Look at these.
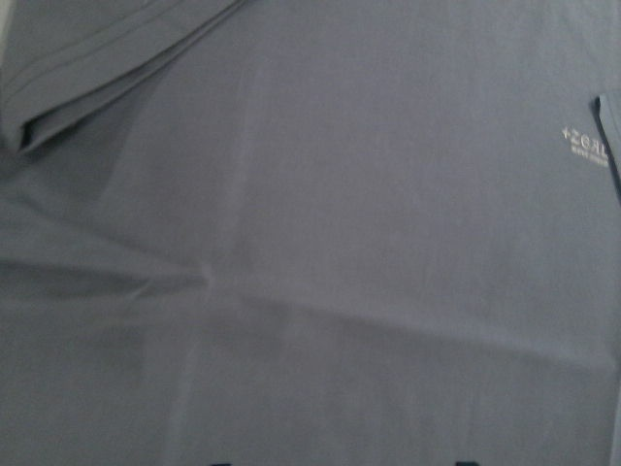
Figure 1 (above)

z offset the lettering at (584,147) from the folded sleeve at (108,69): 110 mm
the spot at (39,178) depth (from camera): 201 mm
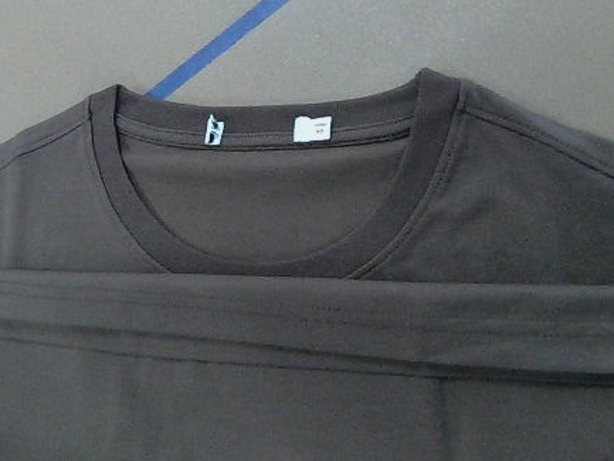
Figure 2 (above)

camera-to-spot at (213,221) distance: 340 mm
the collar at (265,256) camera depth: 330 mm
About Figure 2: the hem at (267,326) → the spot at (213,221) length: 62 mm
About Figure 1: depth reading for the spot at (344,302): 245 mm
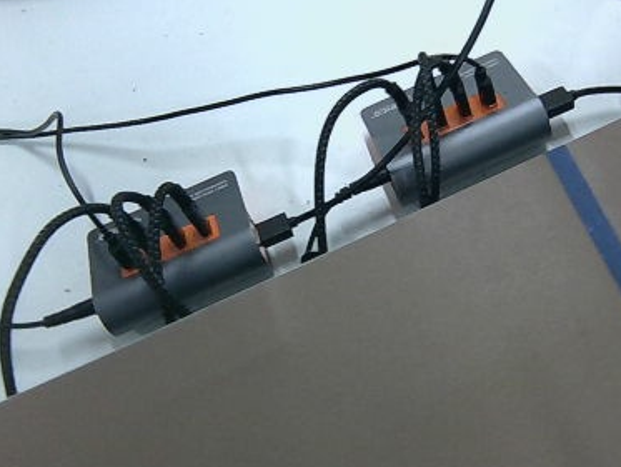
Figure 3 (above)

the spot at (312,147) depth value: 468 mm
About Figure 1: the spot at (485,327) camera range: 277 mm
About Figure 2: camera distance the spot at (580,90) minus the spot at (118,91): -66 mm
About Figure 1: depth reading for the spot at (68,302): 199 mm
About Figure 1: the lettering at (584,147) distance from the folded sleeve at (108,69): 315 mm
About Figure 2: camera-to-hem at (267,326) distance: 323 mm
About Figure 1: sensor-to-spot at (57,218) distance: 201 mm
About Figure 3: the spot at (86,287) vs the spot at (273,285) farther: the spot at (86,287)
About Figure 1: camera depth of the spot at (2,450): 185 mm
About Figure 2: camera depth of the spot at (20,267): 369 mm
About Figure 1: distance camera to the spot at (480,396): 270 mm
